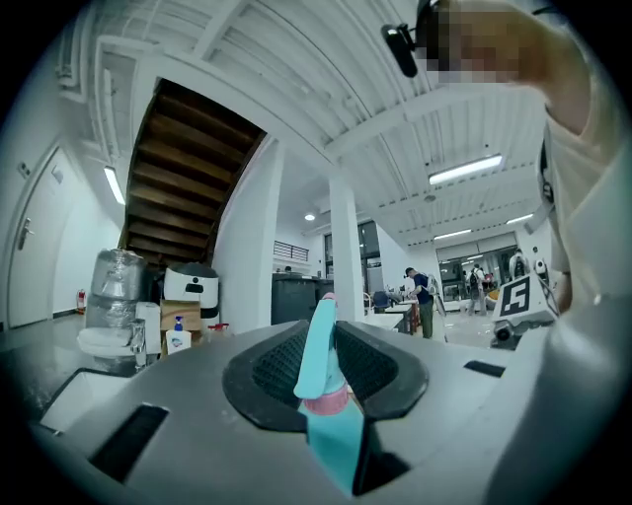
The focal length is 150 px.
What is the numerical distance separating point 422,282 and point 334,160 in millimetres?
2525

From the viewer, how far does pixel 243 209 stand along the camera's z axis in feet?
4.973

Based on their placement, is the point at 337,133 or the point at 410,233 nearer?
the point at 337,133

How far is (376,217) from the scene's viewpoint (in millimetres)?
2981

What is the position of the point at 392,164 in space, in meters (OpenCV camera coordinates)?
(1.077, -1.274, 1.872)

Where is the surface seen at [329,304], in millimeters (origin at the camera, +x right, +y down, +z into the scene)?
(9, 44, 119)

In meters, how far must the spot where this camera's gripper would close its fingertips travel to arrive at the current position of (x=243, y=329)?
1.178

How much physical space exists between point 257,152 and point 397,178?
7.149 ft

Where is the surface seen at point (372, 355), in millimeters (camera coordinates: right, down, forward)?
(30, 57, 69)

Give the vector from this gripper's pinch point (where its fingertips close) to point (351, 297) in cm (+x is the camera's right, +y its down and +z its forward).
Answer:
(30.5, 39.6, 128.6)

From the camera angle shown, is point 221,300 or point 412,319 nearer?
point 221,300

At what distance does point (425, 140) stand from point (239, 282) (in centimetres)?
265.5

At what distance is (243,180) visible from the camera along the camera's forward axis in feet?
6.279

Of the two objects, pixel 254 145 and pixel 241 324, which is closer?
pixel 241 324

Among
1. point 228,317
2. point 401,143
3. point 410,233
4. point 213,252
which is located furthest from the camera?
point 410,233

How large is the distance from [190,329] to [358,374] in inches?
51.17

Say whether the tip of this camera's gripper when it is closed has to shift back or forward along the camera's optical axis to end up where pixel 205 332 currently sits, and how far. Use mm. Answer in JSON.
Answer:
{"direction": "forward", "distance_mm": 797}

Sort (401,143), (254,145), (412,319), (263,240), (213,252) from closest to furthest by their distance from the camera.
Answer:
(263,240) < (254,145) < (401,143) < (213,252) < (412,319)

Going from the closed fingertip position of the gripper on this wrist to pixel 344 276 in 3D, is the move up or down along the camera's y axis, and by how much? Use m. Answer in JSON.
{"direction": "down", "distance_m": 0.207}

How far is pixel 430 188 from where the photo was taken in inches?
91.09

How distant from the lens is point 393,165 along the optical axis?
6.167 ft

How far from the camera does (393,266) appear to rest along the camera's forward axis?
5.552m

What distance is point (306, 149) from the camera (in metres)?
1.437

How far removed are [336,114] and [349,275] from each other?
5.649ft

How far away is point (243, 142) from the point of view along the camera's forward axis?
1322mm

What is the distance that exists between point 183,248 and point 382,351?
275.3 cm

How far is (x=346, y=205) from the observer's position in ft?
5.457
